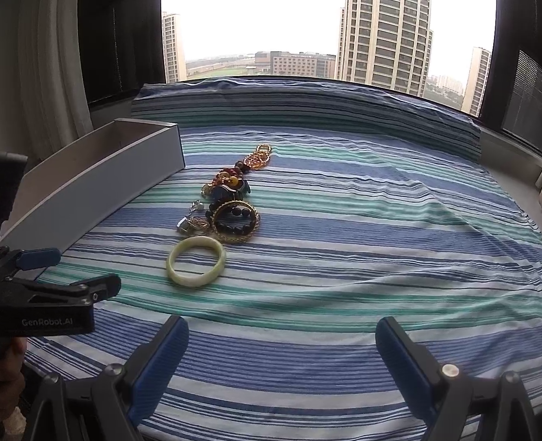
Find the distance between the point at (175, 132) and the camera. Roughly 45.1 cm.
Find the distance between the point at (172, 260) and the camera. Roughly 29.6 cm.
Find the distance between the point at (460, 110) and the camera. Roughly 74.2 cm.
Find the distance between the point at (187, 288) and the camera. Roughly 26.9 cm.
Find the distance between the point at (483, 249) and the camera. Roughly 32.6 cm.
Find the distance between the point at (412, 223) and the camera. Roughly 37.1 cm.
